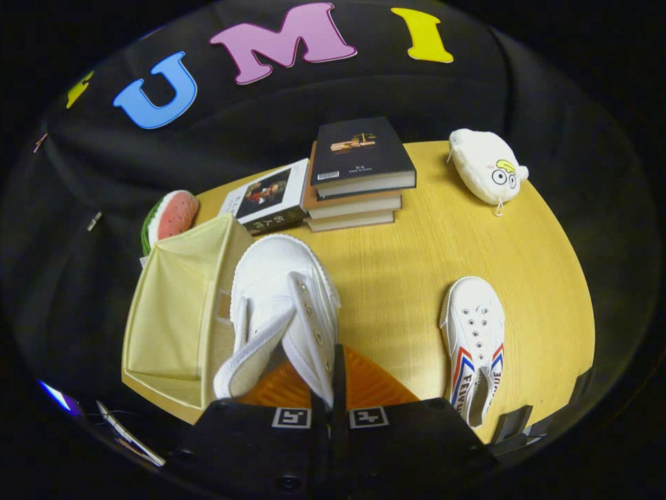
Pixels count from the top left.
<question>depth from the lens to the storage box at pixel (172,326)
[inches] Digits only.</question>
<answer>13</answer>
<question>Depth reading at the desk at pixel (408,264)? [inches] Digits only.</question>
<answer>14</answer>
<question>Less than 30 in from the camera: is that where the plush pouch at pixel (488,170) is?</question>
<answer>Yes</answer>
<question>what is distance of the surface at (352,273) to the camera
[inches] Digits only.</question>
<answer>15</answer>
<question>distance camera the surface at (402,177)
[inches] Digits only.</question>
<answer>13</answer>
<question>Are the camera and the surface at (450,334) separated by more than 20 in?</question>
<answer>No</answer>
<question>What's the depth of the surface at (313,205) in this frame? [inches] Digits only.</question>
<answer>15</answer>
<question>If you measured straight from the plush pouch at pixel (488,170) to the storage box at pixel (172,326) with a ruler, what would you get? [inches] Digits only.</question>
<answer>26</answer>
